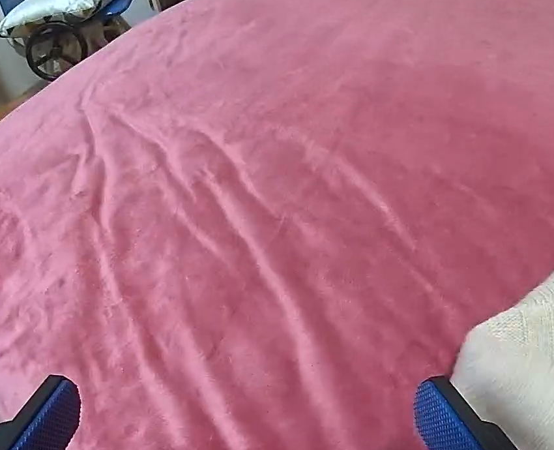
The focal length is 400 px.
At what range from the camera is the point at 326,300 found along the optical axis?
245 millimetres

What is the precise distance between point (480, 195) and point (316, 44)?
0.30 meters

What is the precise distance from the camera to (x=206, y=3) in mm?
698

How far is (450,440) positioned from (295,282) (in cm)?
17.6

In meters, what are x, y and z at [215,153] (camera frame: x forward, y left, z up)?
(0.358, 0.054, 0.065)

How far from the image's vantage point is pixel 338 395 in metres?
0.20

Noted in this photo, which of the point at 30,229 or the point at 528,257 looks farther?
the point at 30,229

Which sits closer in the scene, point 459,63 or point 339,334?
point 339,334

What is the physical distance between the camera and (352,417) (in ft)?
0.64

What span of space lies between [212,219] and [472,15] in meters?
0.58

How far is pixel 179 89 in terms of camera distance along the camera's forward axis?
44.7cm

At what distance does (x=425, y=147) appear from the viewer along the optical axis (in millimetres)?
324

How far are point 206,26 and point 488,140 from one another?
0.47 meters

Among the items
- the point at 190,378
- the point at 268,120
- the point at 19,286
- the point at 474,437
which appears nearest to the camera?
the point at 474,437

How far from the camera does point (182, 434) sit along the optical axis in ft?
0.65

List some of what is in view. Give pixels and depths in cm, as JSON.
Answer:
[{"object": "pink bed", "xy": [313, 115], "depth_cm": 37.3}]

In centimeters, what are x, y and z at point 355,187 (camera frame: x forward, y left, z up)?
(30.7, -6.0, 2.9)

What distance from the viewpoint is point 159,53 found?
1.749 feet
